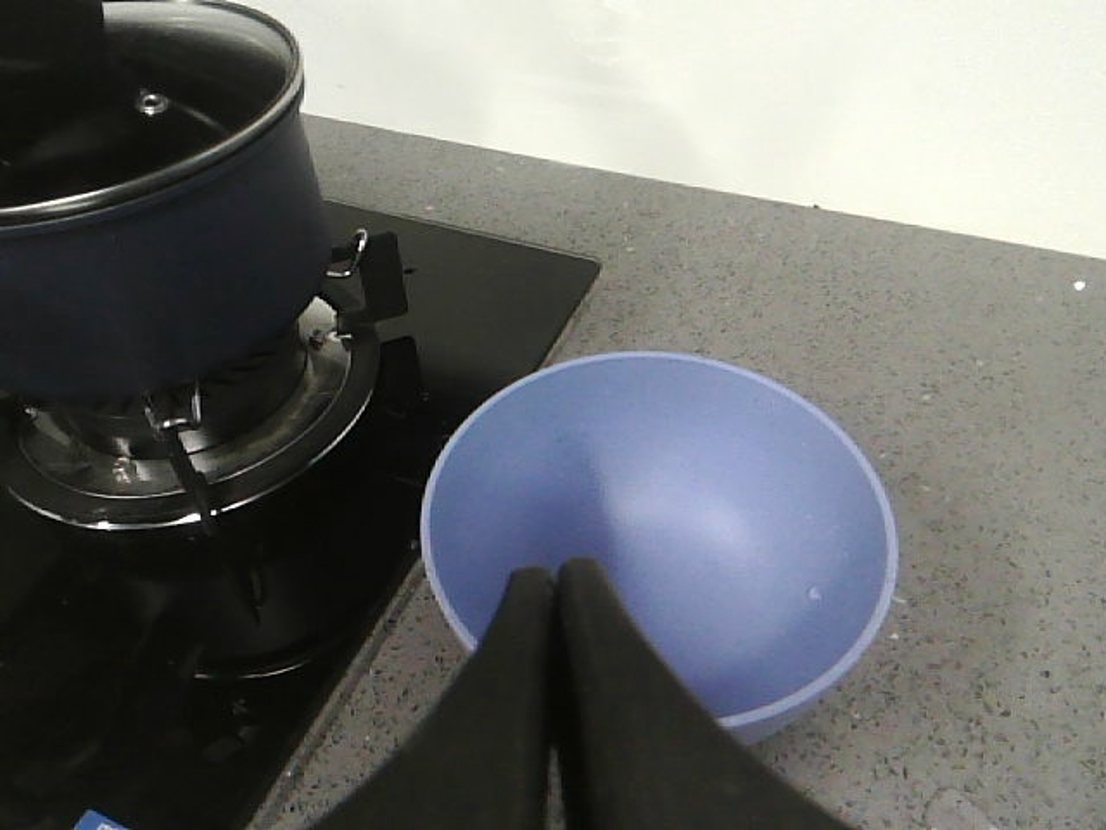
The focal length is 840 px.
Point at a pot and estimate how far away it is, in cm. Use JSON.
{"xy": [166, 241], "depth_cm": 28.3}
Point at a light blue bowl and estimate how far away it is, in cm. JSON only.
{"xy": [735, 517], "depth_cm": 33.2}
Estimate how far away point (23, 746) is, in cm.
28.9
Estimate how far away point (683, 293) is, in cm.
46.7
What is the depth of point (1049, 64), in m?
0.424
